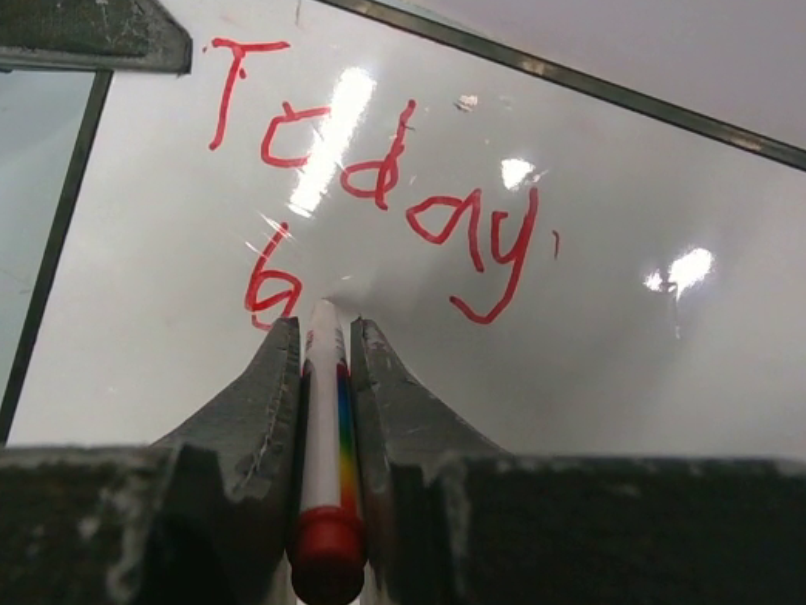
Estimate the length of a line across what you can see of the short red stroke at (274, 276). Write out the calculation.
Actual size: about 1.7 cm
Endpoints: (253, 267), (301, 289)
Apparent size = sqrt((301 - 253)^2 + (289 - 267)^2) = 53 px
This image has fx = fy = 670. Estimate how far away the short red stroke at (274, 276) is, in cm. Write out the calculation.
Depth = focal length * actual size / apparent size = 670 * 1.7 / 53 = 21.5 cm
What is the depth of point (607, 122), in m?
0.191
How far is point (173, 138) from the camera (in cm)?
21.7
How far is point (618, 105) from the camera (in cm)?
19.1
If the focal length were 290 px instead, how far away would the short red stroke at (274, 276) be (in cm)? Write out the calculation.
Depth = focal length * actual size / apparent size = 290 * 1.7 / 53 = 9.3 cm
